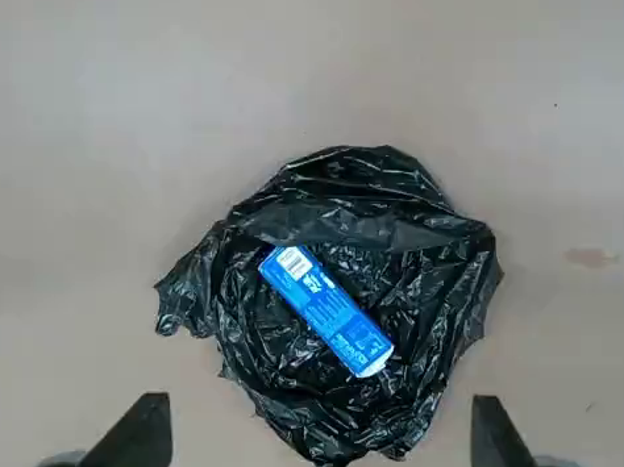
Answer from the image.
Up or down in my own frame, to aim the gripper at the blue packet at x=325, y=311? down
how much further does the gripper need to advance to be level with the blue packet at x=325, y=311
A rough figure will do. about 42 centimeters
